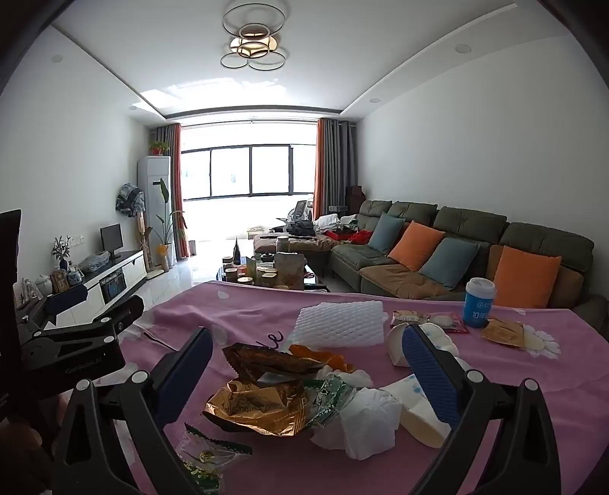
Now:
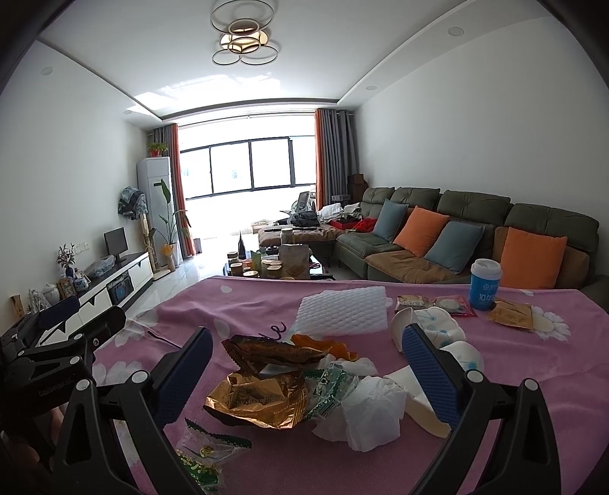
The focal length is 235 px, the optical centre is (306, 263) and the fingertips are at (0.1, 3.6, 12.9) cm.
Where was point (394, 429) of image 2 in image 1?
[389, 439]
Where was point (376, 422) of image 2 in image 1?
[372, 432]
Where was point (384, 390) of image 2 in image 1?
[380, 402]
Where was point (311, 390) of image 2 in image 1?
[310, 400]
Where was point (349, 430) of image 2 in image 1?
[346, 439]
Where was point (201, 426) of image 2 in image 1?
[201, 431]
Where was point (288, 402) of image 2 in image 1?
[288, 410]
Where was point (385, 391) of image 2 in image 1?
[381, 402]
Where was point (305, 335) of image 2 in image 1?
[303, 345]
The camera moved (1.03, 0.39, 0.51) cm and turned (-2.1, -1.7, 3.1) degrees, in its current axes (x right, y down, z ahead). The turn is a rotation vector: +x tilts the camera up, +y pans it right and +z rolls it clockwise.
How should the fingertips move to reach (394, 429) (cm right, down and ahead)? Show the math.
Match in image 1: (389, 439)
Lens distortion: too large to triangulate
Depth by eye ~ 13.6 cm
Right of the camera ~ 6.7 cm
Down from the camera ~ 12.6 cm
Offset = (right, down, depth) - fingertips = (6.7, 12.6, 13.6) - (0.1, 3.6, 12.9) = (6.6, 9.0, 0.7) cm
Would closing now pinch that exact spot? no
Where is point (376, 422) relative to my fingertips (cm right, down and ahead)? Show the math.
Match in image 1: (372, 432)
Lens distortion: too large to triangulate
Depth by eye ~ 13.4 cm
Right of the camera ~ 5.0 cm
Down from the camera ~ 11.4 cm
Offset = (right, down, depth) - fingertips = (5.0, 11.4, 13.4) - (0.1, 3.6, 12.9) = (4.9, 7.8, 0.5) cm
Would closing now pinch that exact spot? no
